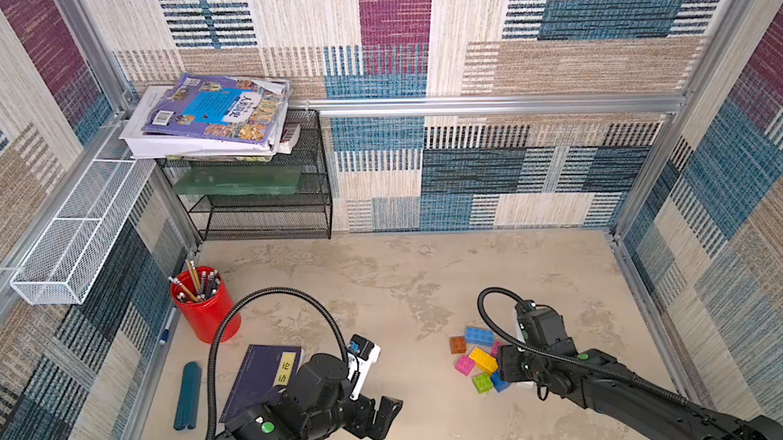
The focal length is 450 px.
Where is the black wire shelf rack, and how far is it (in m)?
(288, 192), 0.962 m
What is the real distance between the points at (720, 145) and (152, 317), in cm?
129.6
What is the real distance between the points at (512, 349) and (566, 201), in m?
0.579
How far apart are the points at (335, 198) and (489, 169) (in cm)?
40.5
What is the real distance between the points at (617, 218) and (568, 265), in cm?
23.1
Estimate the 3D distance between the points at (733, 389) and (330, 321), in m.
0.808
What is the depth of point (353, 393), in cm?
69.5
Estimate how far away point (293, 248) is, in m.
1.210
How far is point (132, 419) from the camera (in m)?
0.969
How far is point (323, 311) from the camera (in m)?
0.657
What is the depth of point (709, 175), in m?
0.926
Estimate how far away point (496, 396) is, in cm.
94.3
